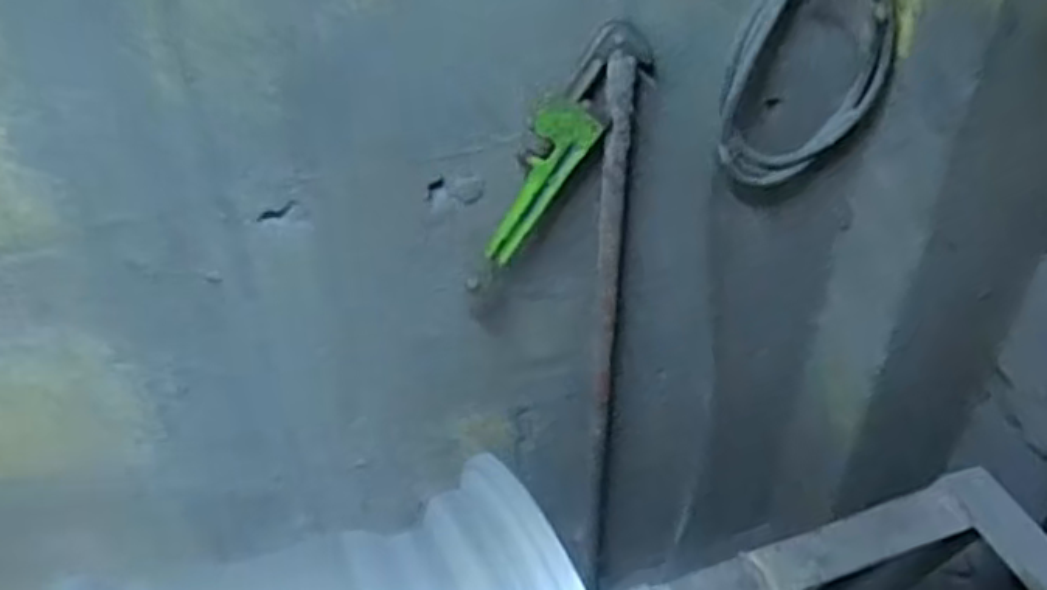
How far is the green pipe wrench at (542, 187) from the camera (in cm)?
87.0
